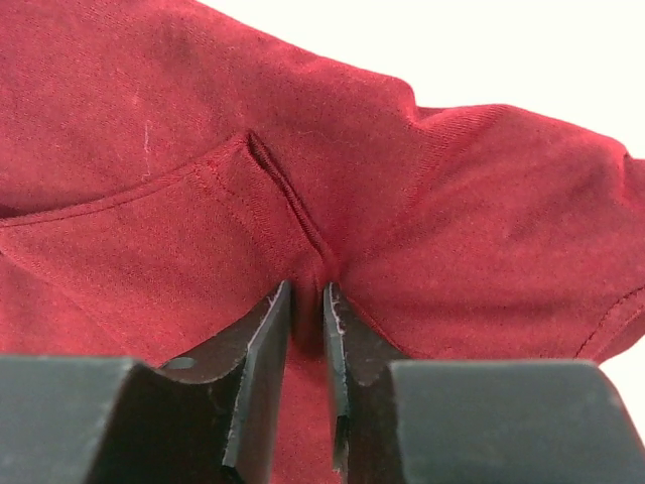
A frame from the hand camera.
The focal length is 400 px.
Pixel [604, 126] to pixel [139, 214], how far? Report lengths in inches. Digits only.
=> 6.2
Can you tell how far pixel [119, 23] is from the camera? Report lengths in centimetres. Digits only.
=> 12.6
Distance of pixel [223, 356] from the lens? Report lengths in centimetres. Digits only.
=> 8.0
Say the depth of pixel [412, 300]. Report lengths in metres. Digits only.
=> 0.143
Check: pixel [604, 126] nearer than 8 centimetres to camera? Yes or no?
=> no
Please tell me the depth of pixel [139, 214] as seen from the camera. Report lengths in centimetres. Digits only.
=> 14.1
